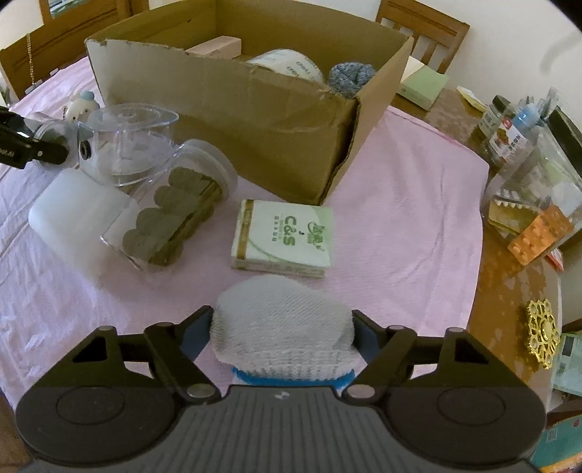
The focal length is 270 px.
**Can you tell me which is farther away, pixel [158, 333] or pixel [174, 53]?**
pixel [174, 53]

**Tell me the distance from the camera to pixel [231, 174].**
17 centimetres

**Is pixel [214, 119] or is pixel [220, 351] the farther one from the camera?**
pixel [214, 119]

